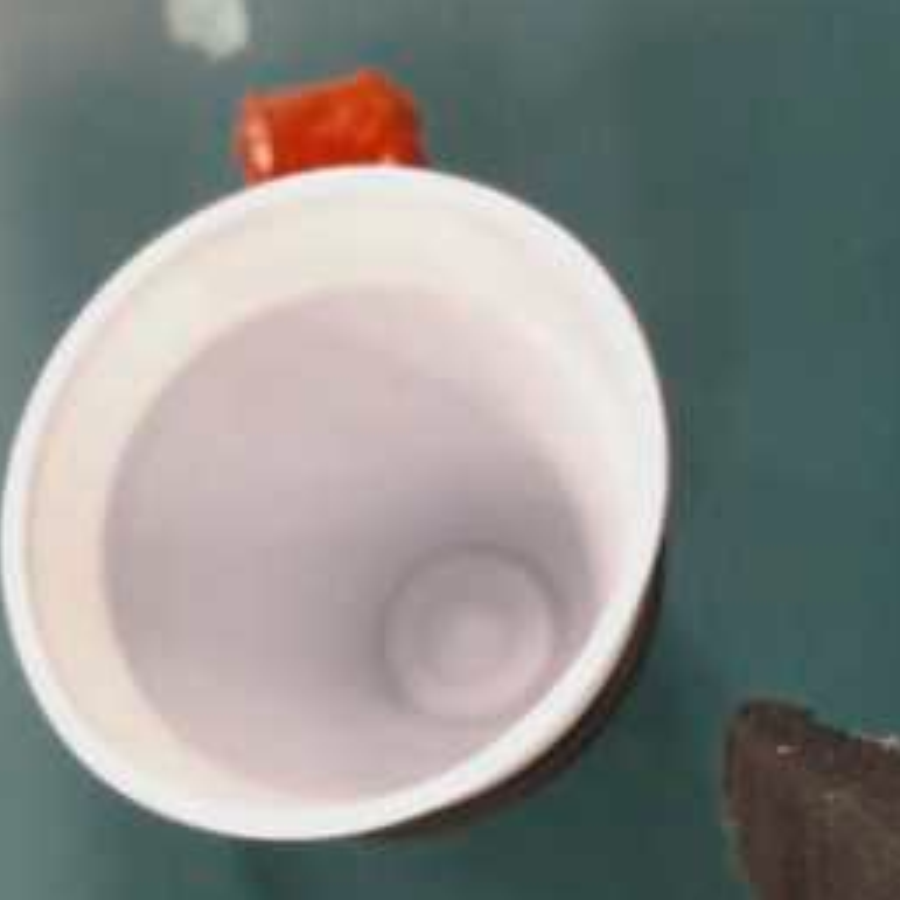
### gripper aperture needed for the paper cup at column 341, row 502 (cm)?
7.5

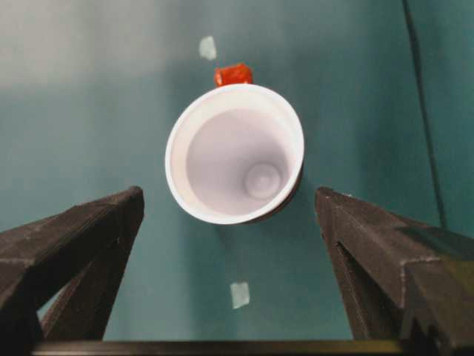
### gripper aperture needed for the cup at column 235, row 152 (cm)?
7.5

